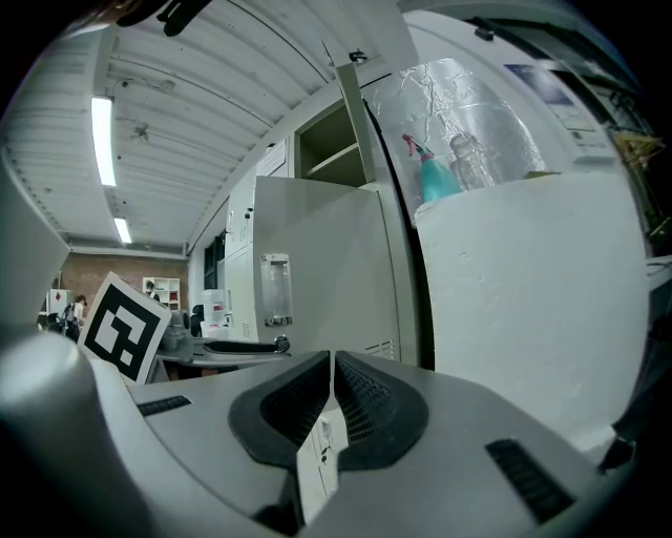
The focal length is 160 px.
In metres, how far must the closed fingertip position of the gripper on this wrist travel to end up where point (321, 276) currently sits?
0.145

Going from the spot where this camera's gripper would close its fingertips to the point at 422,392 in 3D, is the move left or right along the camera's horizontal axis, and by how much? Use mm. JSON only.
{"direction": "right", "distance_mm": 45}

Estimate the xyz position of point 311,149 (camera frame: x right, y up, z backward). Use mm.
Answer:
(-98, 554, -605)

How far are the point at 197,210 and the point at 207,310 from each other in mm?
2025

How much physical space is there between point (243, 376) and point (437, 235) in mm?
279

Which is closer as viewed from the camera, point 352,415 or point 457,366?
point 352,415

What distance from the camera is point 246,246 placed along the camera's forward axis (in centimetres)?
65.5

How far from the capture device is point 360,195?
0.304m

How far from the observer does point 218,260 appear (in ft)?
9.301

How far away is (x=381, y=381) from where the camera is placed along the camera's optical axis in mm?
65

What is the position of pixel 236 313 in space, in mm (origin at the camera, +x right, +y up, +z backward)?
(-464, -196, -686)

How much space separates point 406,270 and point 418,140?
15.12 inches

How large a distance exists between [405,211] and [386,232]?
114 mm

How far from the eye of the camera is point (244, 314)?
0.638 m

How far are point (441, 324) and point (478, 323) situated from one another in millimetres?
56

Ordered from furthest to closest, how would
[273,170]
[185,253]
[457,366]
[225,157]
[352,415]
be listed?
[185,253]
[225,157]
[273,170]
[457,366]
[352,415]

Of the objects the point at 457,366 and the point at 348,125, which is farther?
the point at 348,125

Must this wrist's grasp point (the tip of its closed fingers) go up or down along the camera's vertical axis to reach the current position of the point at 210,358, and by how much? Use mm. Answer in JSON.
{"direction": "down", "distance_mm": 20}

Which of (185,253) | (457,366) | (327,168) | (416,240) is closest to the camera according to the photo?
(457,366)

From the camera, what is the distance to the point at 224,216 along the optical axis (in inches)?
93.97

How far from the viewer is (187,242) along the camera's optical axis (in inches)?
129.99

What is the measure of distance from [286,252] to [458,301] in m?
0.264

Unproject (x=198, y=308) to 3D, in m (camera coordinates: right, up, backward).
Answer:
(-2.371, -0.624, -2.283)

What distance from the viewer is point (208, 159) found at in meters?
1.417

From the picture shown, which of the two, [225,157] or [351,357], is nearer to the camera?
[351,357]

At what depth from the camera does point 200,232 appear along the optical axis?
8.928 feet

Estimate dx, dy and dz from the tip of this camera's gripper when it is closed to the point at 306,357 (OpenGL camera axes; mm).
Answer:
(-10, -2, 12)
